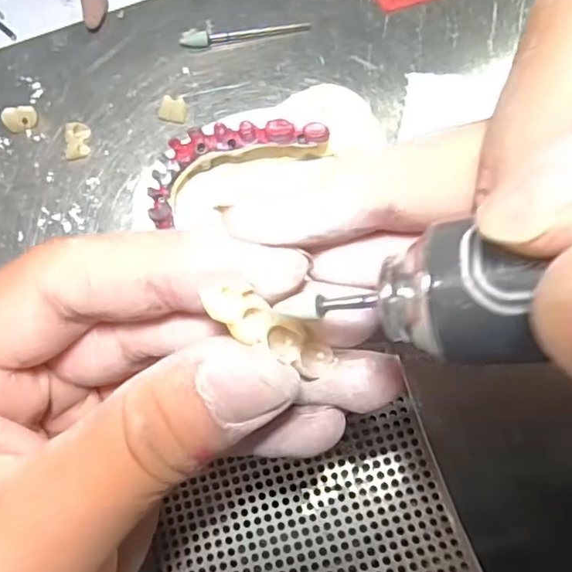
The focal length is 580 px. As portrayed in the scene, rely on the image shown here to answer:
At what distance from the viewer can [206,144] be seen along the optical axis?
0.159 meters

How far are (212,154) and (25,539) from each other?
106 millimetres

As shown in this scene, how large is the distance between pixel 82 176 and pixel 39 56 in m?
0.050

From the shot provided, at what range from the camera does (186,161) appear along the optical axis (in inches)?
6.27

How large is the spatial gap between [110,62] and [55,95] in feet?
0.079

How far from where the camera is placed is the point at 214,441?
10.8 centimetres

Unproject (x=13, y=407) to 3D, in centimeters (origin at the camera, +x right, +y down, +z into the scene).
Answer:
(-5.8, 2.6, 11.7)

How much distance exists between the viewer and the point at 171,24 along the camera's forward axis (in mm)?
216

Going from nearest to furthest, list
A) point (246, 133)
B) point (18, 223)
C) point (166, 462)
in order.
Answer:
point (166, 462) → point (246, 133) → point (18, 223)

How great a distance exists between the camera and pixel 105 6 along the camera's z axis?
21.3 centimetres

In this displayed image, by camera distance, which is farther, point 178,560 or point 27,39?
point 27,39

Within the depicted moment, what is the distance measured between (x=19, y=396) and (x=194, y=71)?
143 millimetres

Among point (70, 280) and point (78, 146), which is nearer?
point (70, 280)

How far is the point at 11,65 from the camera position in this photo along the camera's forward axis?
8.42 inches

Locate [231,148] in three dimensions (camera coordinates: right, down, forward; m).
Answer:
(-0.015, -0.038, 0.161)

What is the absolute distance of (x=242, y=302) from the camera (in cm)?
10.3

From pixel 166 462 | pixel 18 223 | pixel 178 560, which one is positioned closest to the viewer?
pixel 166 462

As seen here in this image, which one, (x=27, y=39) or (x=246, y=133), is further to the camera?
(x=27, y=39)

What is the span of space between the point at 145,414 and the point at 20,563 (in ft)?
0.111

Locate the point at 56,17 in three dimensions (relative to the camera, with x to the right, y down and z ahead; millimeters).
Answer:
(-87, -102, 217)

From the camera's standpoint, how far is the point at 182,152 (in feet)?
0.521

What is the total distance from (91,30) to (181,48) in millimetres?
34

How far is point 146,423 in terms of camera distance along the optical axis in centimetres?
10.4
